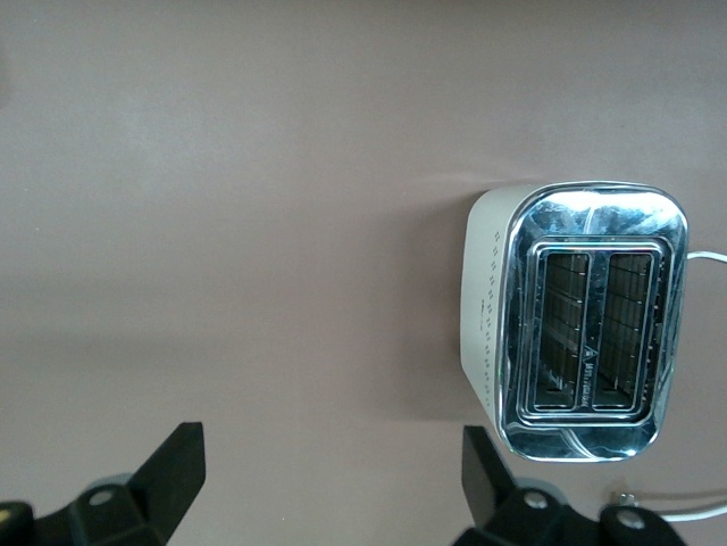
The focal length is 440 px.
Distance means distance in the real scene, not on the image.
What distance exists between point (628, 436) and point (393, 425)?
0.925ft

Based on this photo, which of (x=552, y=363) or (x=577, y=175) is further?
(x=577, y=175)

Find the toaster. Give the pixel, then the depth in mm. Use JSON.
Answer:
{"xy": [579, 319], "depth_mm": 380}

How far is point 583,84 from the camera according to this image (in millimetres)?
501

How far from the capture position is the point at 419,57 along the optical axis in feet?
1.629

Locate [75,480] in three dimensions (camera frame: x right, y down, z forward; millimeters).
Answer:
(-397, 280, 594)

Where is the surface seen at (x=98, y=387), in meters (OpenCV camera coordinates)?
(-0.350, 0.147, 0.569)

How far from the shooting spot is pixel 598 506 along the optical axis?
1.964 ft

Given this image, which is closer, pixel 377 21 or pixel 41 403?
pixel 377 21

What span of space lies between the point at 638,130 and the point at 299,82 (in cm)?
39.9

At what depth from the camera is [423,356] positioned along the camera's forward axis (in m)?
0.561

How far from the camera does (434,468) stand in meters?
0.590

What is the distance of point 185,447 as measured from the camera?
0.439 ft

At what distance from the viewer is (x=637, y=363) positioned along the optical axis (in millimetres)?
382

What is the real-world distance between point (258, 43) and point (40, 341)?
0.461 m

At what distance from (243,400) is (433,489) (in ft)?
0.929

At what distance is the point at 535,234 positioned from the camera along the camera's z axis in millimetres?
354

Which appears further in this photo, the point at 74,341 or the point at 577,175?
the point at 74,341
